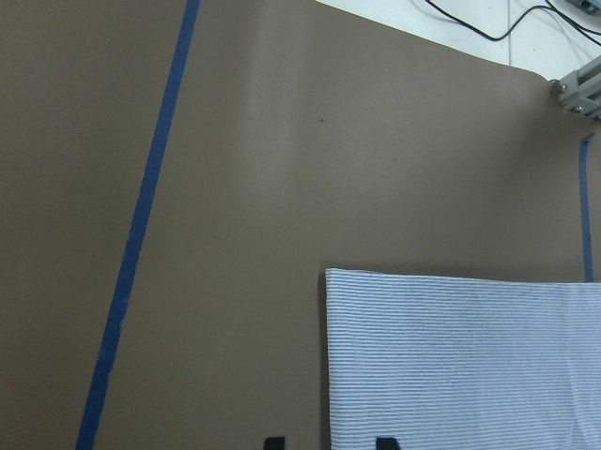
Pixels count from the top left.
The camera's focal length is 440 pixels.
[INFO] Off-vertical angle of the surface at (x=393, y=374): 89°
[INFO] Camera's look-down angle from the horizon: 67°
